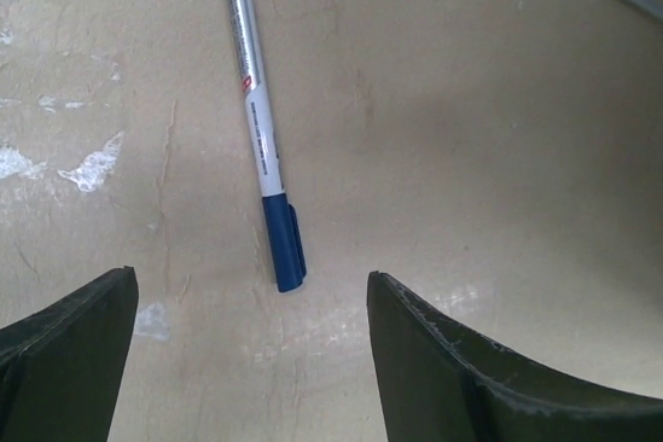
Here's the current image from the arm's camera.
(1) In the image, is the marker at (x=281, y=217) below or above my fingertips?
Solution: above
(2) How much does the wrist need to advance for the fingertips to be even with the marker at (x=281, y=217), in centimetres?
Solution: approx. 6.1 cm
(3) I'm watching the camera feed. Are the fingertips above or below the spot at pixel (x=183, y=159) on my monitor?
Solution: below
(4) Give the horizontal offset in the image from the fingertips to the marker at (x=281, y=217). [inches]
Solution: right: 0.4 in
